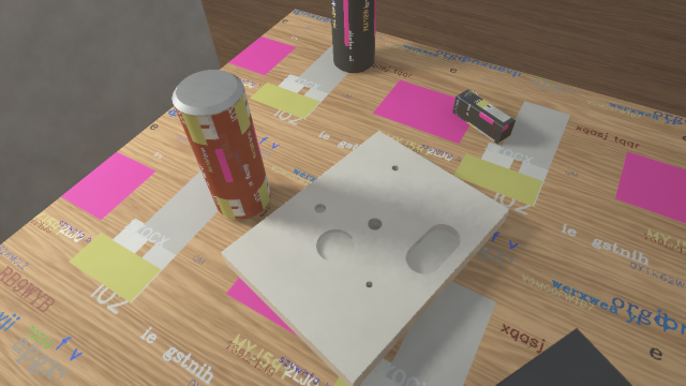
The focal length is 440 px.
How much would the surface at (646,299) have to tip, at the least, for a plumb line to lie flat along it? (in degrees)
~90 degrees
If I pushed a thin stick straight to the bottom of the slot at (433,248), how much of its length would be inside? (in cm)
~0.8 cm
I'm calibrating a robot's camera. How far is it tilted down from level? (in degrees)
~51 degrees
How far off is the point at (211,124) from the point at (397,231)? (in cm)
~17.4 cm
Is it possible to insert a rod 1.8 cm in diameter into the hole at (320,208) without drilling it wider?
No
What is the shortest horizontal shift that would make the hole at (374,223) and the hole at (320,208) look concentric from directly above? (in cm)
~5.2 cm
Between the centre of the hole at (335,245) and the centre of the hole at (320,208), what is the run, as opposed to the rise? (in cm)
~4.2 cm
